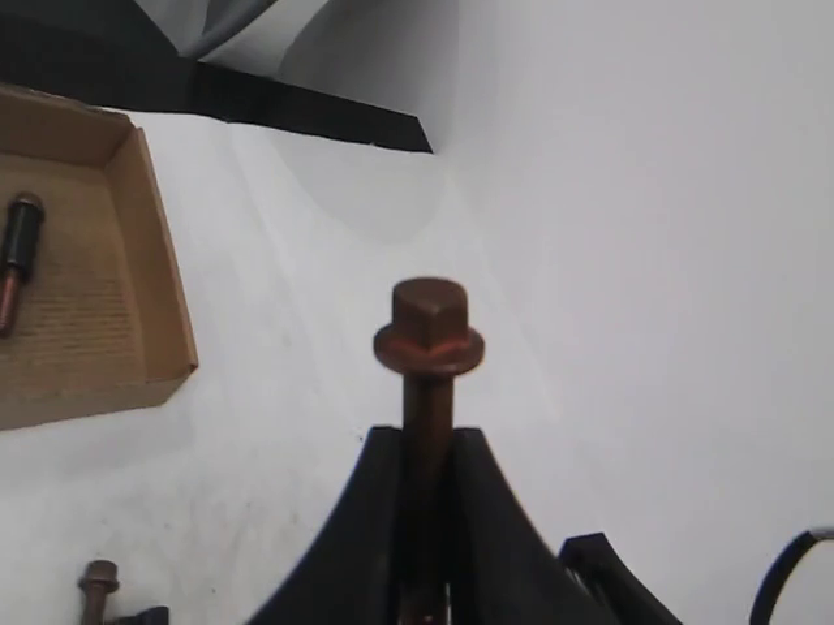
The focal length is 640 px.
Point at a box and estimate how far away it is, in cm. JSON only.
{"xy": [102, 341], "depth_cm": 33.1}
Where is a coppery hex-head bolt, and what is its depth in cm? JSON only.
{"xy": [99, 580], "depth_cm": 27.7}
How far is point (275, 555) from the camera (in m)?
0.354
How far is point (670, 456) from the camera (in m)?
0.516
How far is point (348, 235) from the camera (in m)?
0.508
